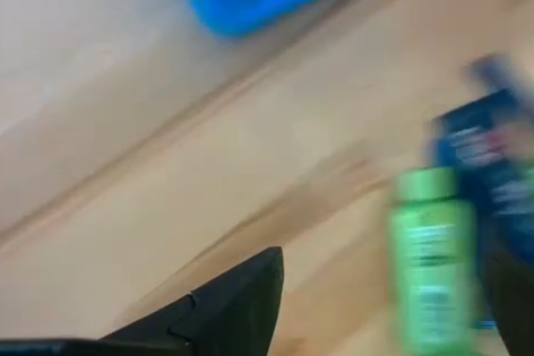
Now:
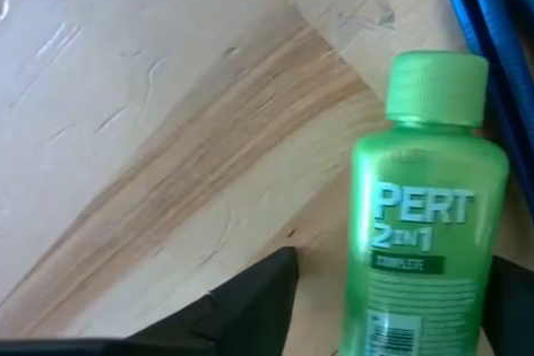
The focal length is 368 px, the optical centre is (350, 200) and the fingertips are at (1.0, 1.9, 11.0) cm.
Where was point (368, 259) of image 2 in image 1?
[410, 263]
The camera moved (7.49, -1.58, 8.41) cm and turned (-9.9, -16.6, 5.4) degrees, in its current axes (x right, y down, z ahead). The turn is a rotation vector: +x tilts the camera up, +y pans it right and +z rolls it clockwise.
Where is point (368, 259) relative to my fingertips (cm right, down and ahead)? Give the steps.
Match in image 1: (410, 263)
Lens distortion: small
With the camera's turn undone = (410, 263) rotated by (9.9, 16.6, -5.4) degrees = (530, 190)
Parallax in x = 530 - 368 = 162 px
Pixels from centre = 530 - 350 = 180 px
Depth = (focal length * move right - pixels from centre * move ahead) / parallax = (368 * 7.49 - 180 * 8.41) / 162 = (2756.32 - 1513.8) / 162 = 1242.52 / 162 = 7.7 cm
Right of the camera = (x - centre x) * depth / focal length = (368 - 350) * 7.7 / 368 = 0.4 cm
Down from the camera = (y - centre y) * depth / focal length = (259 - 200) * 7.7 / 368 = 1.2 cm
From the fingertips = (right, down, depth) - fingertips = (0.4, 1.2, 7.7) - (1.0, 1.9, 11.0) = (-0.6, -0.7, -3.3) cm
Is that point where the fingertips would close? maybe
